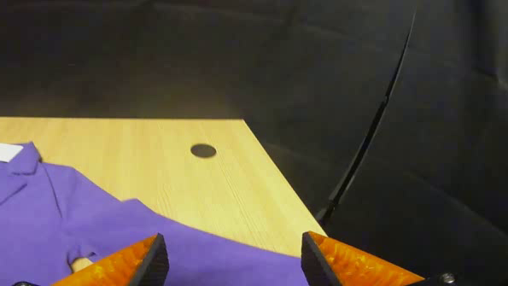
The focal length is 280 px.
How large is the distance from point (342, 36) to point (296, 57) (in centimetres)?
13.1

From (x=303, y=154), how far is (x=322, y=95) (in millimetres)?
217

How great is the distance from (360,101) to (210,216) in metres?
0.543

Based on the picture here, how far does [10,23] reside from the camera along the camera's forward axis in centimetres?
32.5

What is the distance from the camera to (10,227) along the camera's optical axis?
0.252m

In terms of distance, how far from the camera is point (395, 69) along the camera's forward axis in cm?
66.5

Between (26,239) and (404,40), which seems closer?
(26,239)

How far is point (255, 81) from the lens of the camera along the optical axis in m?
0.650

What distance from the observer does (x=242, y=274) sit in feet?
1.052

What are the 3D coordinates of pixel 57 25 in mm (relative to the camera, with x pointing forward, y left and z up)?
(381, 375, 253)

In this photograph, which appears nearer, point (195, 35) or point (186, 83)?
point (195, 35)

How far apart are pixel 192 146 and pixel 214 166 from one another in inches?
3.27

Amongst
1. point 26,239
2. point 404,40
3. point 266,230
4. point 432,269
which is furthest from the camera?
point 432,269

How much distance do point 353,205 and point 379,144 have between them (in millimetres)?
282

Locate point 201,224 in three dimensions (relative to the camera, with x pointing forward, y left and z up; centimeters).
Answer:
(39.3, 7.7, -14.0)

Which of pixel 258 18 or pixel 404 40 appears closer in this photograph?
pixel 258 18

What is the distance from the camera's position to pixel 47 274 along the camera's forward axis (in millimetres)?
225

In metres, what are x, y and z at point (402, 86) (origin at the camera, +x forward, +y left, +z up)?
(0.670, -0.414, 0.167)

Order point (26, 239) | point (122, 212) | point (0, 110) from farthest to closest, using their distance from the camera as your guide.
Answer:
point (0, 110) → point (122, 212) → point (26, 239)

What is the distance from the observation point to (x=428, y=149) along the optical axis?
0.685m

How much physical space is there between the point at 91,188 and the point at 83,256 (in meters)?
0.147

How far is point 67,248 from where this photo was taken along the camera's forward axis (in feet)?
0.900

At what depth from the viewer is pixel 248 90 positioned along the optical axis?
66.5cm
